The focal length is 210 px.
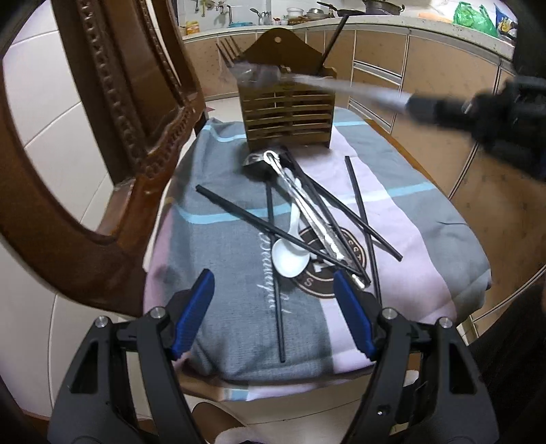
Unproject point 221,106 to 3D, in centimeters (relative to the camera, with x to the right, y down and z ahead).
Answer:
(-49.9, -104.2, 176.8)

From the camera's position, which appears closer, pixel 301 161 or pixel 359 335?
pixel 359 335

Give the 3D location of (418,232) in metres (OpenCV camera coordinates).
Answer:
(0.168, 0.019, 0.204)

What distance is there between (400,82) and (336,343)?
900 millimetres

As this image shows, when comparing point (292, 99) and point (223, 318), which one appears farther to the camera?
point (292, 99)

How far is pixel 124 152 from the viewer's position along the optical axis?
0.449ft

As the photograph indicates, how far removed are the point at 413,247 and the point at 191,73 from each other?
0.440 metres

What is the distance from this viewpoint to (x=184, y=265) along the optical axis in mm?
174

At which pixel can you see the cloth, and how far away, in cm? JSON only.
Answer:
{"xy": [222, 273], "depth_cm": 19.1}

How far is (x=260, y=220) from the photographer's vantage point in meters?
0.231

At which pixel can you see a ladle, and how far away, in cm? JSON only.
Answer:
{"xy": [256, 161], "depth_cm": 27.8}

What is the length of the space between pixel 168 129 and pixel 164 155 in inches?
1.56

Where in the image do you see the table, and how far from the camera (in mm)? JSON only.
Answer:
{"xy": [401, 176], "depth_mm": 271}

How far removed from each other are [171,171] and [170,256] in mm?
94

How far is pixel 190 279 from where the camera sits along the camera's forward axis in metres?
0.171

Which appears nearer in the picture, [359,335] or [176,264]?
[359,335]

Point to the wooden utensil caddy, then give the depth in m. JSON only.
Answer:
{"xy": [287, 116], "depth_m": 0.287}

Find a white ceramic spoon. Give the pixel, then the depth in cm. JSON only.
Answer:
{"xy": [290, 253], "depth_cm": 19.7}

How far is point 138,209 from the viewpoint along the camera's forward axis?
0.458 feet

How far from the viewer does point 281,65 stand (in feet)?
0.886

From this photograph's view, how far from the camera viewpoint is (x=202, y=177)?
0.973ft

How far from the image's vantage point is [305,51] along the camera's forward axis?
25.7 cm
